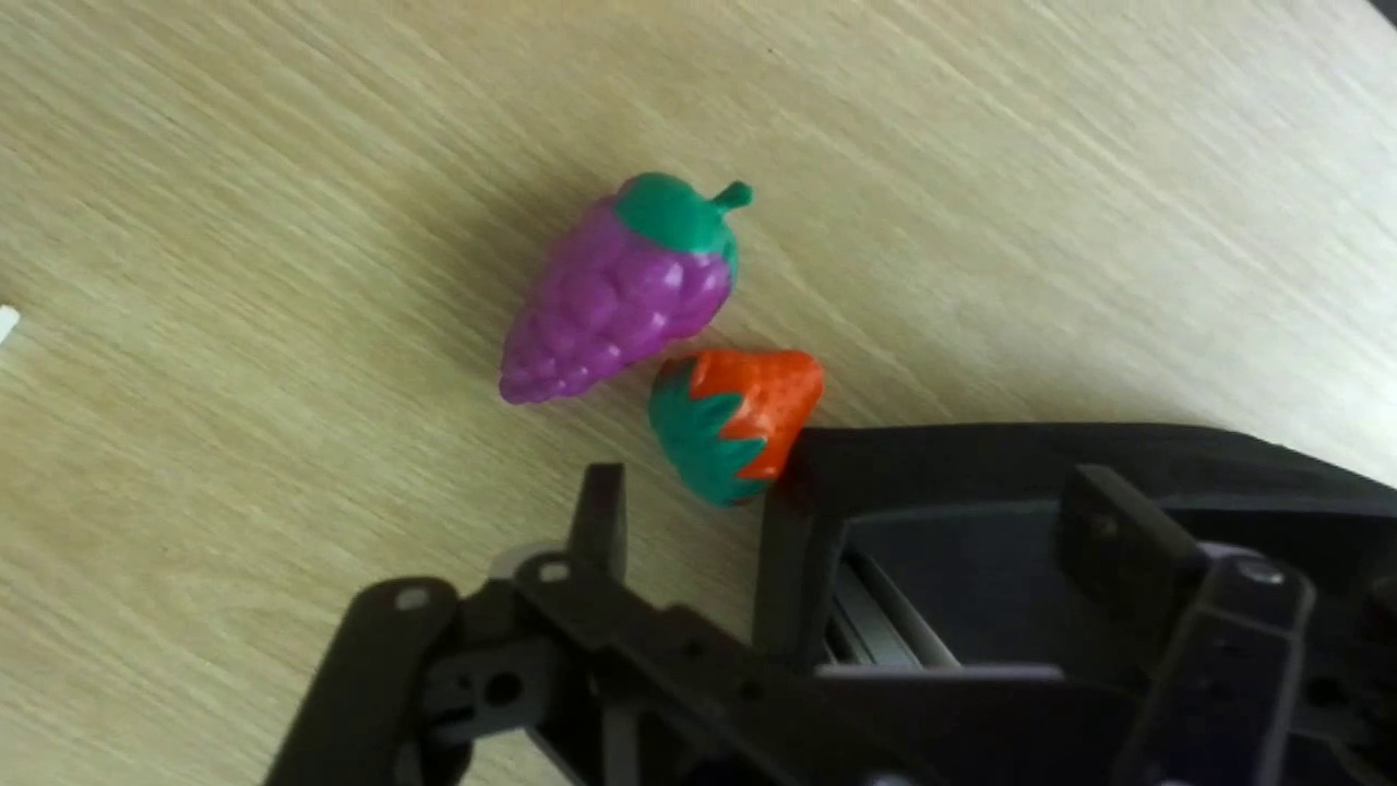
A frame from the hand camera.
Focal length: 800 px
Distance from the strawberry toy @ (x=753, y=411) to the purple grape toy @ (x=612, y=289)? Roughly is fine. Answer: 5 cm
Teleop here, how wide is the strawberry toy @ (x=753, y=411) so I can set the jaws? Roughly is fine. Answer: 4 cm
